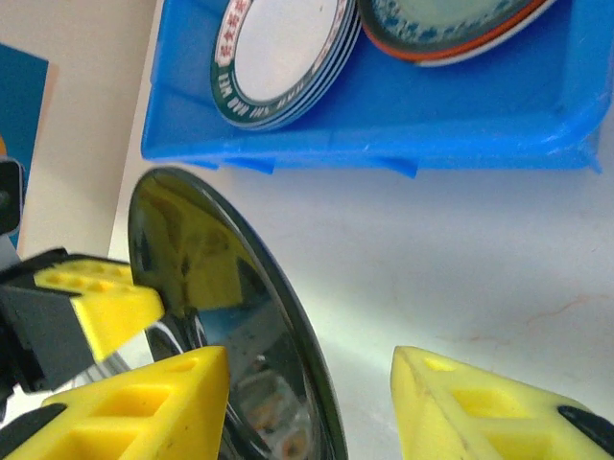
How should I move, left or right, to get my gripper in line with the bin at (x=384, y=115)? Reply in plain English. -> Horizontally, the bin at (x=384, y=115) is offset from the gripper to the right.
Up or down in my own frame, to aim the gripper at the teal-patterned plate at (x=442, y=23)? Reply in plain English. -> For pointing at the teal-patterned plate at (x=442, y=23), the required vertical shift in the end effector's frame is up.
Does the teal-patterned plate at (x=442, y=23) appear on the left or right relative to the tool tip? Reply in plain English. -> The side of the gripper that the teal-patterned plate at (x=442, y=23) is on is the right.
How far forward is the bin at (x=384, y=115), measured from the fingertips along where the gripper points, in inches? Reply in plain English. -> Looking down the gripper's axis, the fingertips are behind the bin at (x=384, y=115) by 8.6 in.
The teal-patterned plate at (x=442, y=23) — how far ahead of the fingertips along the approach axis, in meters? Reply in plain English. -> Counting only the direction the gripper points, the teal-patterned plate at (x=442, y=23) is ahead of the jaw tips by 0.197 m.
